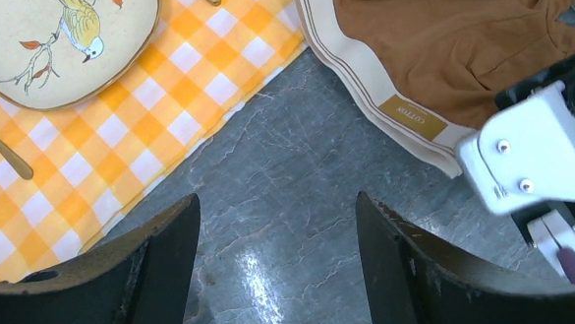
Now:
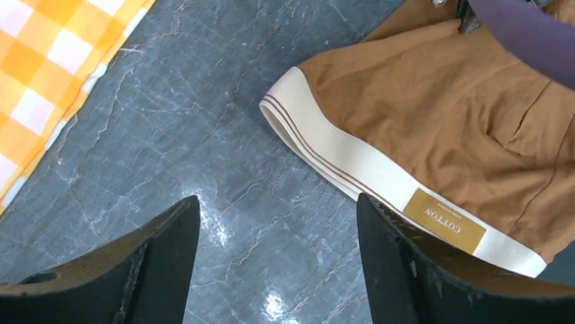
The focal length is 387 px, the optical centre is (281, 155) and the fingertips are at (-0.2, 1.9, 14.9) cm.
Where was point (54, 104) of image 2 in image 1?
[200, 125]
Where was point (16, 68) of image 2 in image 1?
[180, 94]
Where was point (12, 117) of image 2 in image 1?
[168, 129]
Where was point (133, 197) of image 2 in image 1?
[240, 209]
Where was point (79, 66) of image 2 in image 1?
[225, 100]
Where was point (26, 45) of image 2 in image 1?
[190, 80]
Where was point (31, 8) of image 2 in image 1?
[201, 55]
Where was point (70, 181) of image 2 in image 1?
[195, 186]
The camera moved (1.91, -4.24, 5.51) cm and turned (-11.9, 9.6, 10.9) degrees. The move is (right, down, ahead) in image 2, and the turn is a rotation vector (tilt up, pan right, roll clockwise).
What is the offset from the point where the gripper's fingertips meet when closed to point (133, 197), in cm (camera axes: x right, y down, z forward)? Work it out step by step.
Same point in image 1: (240, 209)
Lens distortion: small
Without the rotation = (240, 209) rotated by (11.9, -9.6, -10.9) degrees = (177, 142)
Disparity in y = 142 − 197 = -55 px
Pixels from centre = 142 − 155 = -13 px
Depth = (focal length × move down − pixels from centre × move ahead) ÷ disparity = (387 × (-4.24) − (-13) × 5.51) ÷ (-55) = (-1640.88 − (-71.63)) ÷ (-55) = -1569.25 ÷ (-55) = 28.5 cm
Right of the camera = (x − centre x) × depth ÷ focal length = (133 − 281) × 28.5 ÷ 387 = -10.9 cm
Down from the camera = (y − centre y) × depth ÷ focal length = (197 − 155) × 28.5 ÷ 387 = 3.1 cm
Offset = (right, down, depth) − fingertips = (-10.9, 3.1, 28.5) − (-0.2, 1.9, 14.9) = (-10.7, 1.2, 13.6) cm
Is that point where the fingertips would close? no
